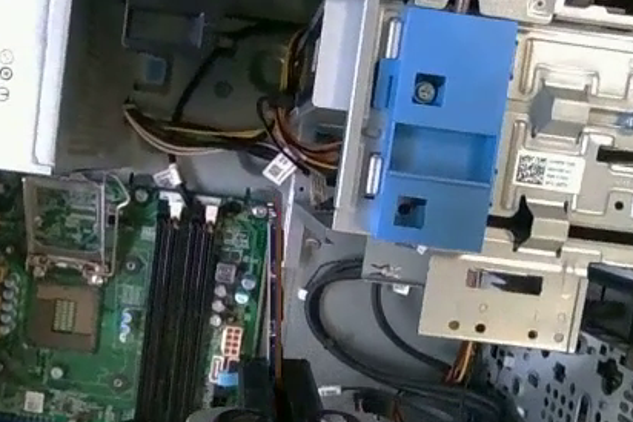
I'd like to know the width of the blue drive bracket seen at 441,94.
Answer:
41 mm
